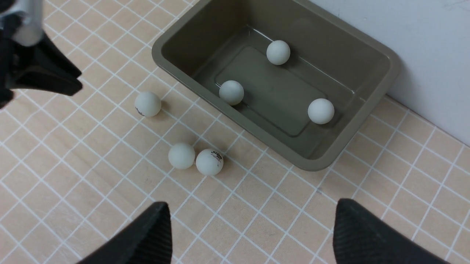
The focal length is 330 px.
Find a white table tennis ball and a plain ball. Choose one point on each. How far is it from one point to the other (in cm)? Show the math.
White table tennis ball: pixel (320, 107), depth: about 51.2 cm
Plain ball: pixel (278, 51), depth: about 55.2 cm
Offset in the image plane: about 11.4 cm
Depth offset = 55.2 - 51.2 = 4.0 cm
Distance = sqrt(offset in the image plane^2 + depth offset^2) = sqrt(11.4^2 + 4.0^2) = 12.1 cm
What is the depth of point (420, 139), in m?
0.530
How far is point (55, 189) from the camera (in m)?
0.495
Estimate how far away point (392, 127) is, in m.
0.538
